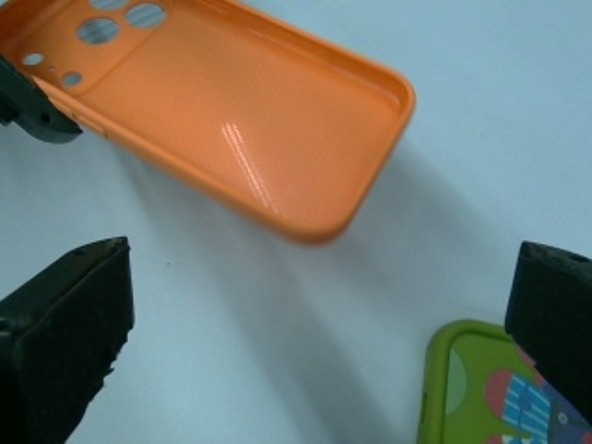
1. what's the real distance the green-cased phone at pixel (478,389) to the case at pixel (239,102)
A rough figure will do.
About 0.14 m.
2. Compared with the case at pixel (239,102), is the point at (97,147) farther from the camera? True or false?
True.
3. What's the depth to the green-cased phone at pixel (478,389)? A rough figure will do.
About 0.16 m.
